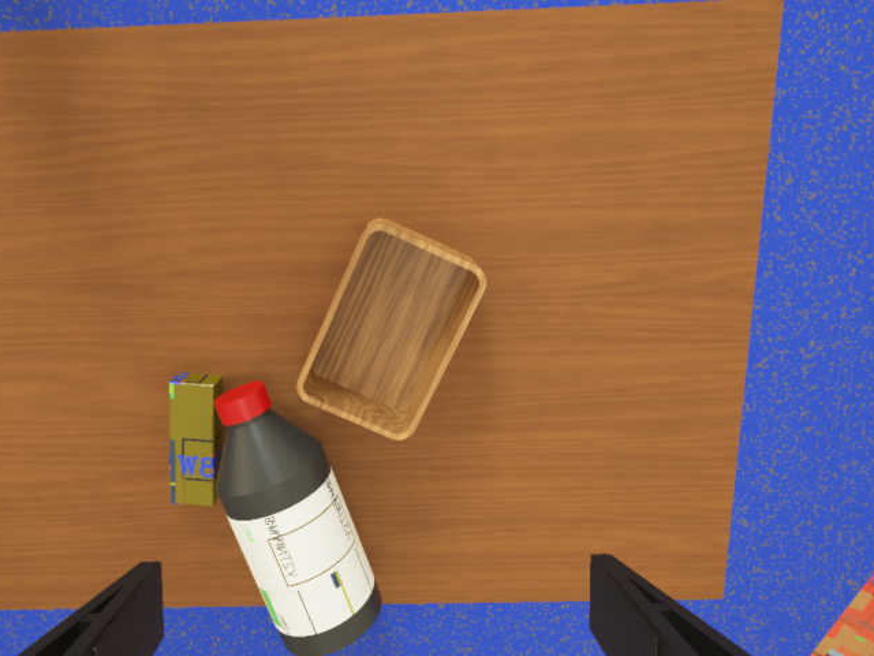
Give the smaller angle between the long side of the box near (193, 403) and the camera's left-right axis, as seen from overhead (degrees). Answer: 85°
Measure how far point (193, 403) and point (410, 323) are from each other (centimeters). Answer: 13.8 cm
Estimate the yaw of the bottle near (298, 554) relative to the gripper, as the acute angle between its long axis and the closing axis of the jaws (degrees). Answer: 71°
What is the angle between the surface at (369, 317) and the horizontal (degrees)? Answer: 0°
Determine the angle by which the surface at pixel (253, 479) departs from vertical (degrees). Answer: 57°
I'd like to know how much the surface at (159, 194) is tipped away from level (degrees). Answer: 0°
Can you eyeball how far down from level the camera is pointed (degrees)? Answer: 76°
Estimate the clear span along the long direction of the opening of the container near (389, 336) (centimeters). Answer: 10.1 cm
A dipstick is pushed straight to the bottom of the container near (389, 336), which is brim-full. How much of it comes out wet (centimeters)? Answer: 3.8 cm
